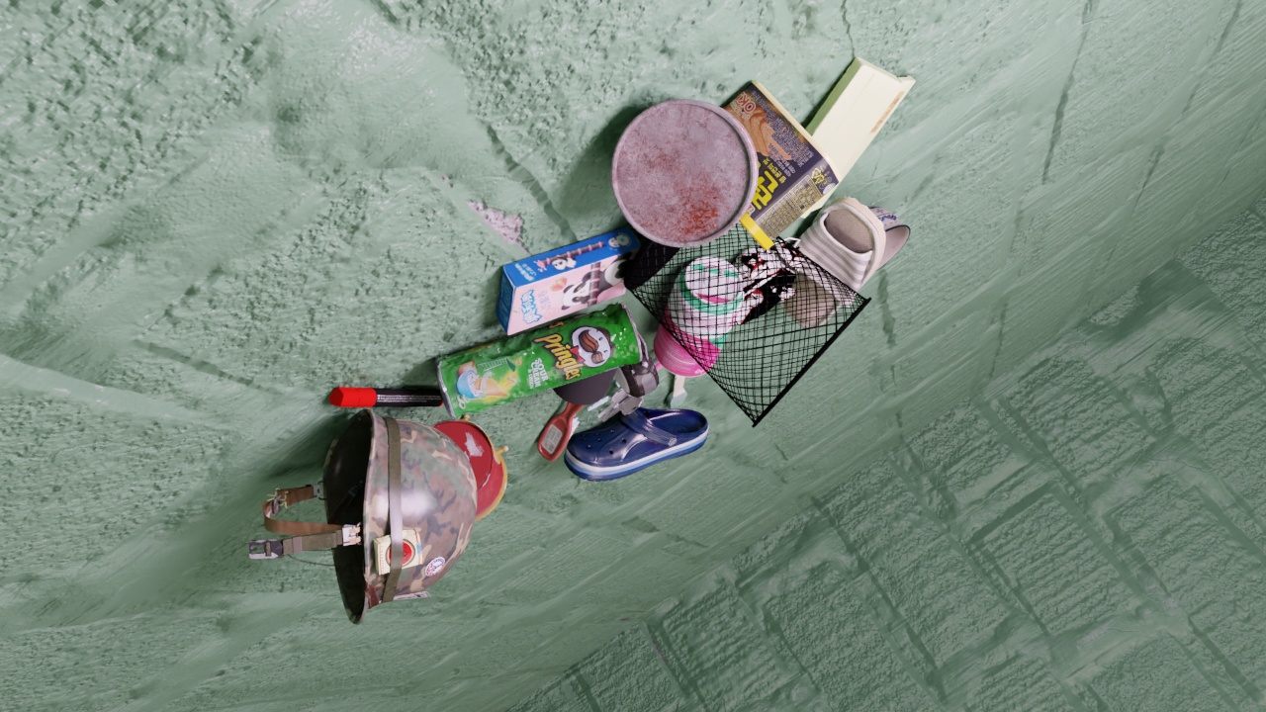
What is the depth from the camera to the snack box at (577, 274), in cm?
97.7
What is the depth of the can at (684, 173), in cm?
82.8
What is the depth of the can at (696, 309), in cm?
116.9
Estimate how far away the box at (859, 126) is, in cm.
103.3
